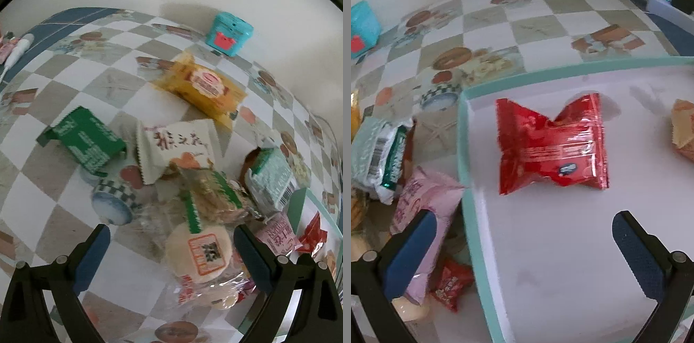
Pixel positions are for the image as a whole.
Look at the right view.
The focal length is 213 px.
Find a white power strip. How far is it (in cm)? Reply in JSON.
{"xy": [677, 12], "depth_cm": 22.7}
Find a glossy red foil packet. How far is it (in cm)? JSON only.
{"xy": [551, 143], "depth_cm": 13.8}
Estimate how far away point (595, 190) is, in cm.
16.0
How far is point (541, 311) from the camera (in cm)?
12.6
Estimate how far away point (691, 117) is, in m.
0.142
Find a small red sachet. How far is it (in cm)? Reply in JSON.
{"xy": [449, 285], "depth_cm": 13.1}
